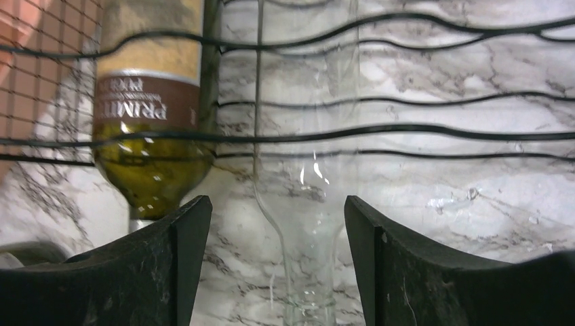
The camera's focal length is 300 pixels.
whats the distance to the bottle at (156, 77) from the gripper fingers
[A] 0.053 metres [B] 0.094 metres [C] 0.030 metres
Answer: B
